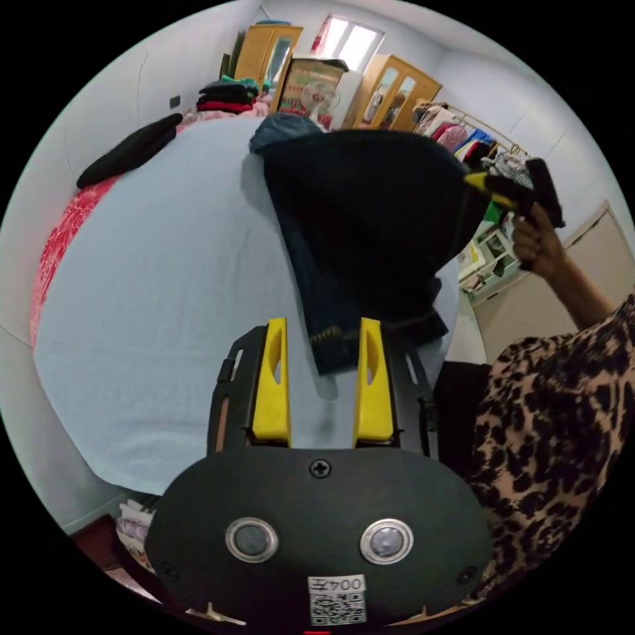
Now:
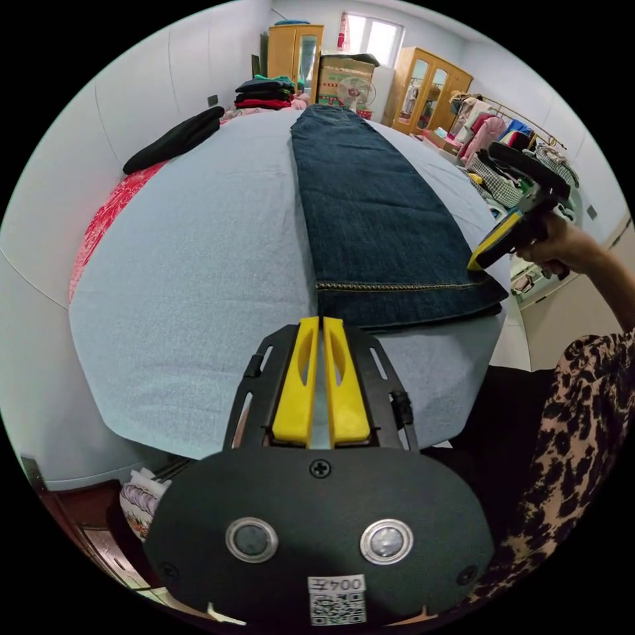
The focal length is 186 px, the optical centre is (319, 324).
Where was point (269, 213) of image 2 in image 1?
[222, 230]
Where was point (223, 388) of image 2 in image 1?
[188, 415]
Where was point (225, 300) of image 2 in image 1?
[180, 325]
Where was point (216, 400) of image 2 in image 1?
[183, 427]
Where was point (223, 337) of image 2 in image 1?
[181, 364]
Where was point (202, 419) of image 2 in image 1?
[172, 446]
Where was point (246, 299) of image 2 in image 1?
[201, 324]
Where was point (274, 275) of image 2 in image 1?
[228, 297]
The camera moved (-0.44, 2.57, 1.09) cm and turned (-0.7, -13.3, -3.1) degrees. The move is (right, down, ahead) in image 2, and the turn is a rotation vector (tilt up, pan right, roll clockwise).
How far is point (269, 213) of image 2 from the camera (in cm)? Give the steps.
In image 1: (222, 230)
Lens distortion: too large to triangulate
Estimated depth ~ 32.8 cm
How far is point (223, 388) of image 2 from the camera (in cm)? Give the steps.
In image 1: (188, 415)
Lens distortion: too large to triangulate
Estimated depth ~ 22.3 cm
